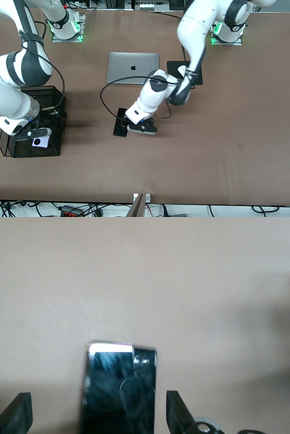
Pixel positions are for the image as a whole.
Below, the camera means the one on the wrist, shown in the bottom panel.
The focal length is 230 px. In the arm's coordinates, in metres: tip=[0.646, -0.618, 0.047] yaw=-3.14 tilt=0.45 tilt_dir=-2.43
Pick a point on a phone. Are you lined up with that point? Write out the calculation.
Phone: pixel (118, 395)
Going straight down, the gripper lands at: (84, 386)
Gap right in the picture ≈ 0.034 m
Gap up in the picture ≈ -0.010 m
Picture right, in the arm's axes = (cos(yaw), sin(yaw)) = (cos(-3.14), sin(-3.14)) = (-1.000, -0.002)
Picture up, in the arm's axes = (-sin(yaw), cos(yaw)) = (0.002, -1.000)
Move = gap right × picture right + gap up × picture up = 0.034 × (-1.000, -0.002) + (-0.010) × (0.002, -1.000) = (-0.034, 0.010) m
Goal = tip + move = (0.646, -0.618) + (-0.034, 0.010) = (0.612, -0.608) m
Length of the move = √((-0.034)² + 0.010²) = 0.035 m
Lined up (within 0.02 m)? 0.035 ≥ 0.02, so no
